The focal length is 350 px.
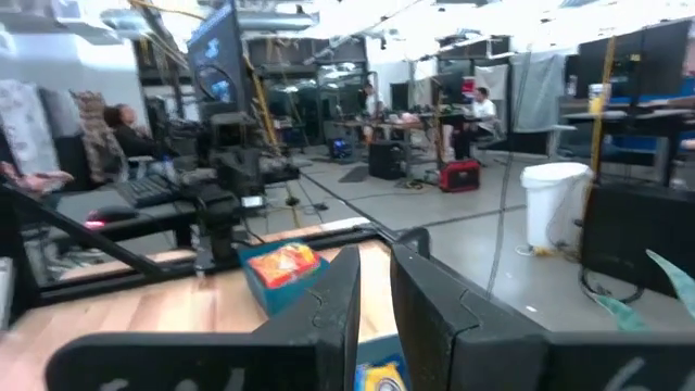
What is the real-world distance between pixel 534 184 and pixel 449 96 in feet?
9.279

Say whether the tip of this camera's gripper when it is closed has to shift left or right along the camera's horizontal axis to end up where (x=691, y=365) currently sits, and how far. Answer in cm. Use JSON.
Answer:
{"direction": "right", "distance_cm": 2.3}

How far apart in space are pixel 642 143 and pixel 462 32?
3092 mm

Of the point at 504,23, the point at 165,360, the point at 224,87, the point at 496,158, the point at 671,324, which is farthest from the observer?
the point at 496,158

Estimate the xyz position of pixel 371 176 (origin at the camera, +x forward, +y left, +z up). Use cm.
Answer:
(549.4, -42.0, 32.6)

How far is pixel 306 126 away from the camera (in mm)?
5908

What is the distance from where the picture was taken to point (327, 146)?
6.089 metres

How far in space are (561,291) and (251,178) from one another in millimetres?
2135

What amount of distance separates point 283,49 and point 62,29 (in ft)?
9.580

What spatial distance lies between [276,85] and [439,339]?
6081 mm

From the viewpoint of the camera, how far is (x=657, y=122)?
240.3 centimetres

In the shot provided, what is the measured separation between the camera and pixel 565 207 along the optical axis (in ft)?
8.216

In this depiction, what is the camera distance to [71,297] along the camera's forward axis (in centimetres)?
68.0

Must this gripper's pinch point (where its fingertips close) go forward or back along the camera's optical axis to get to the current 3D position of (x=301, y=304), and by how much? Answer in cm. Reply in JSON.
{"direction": "back", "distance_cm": 4.1}

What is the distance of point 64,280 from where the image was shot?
722mm

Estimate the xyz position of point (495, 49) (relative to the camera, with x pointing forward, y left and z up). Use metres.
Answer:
(5.380, -2.327, 2.284)

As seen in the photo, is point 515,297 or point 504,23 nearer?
point 515,297

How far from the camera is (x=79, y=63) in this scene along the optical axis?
464.3cm

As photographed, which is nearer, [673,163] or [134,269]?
[134,269]

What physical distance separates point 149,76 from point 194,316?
5518mm

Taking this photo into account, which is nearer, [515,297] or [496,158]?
[515,297]

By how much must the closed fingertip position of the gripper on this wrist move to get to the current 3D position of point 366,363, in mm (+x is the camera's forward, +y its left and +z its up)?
(209, -9, -132)

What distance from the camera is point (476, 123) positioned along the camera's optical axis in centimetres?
491.6

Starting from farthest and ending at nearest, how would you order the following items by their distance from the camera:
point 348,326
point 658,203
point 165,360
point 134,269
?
point 658,203 → point 134,269 → point 348,326 → point 165,360

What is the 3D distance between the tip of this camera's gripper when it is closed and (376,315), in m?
0.493

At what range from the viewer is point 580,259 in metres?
2.223

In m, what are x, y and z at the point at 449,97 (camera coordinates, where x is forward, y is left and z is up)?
(5.081, -1.509, 1.453)
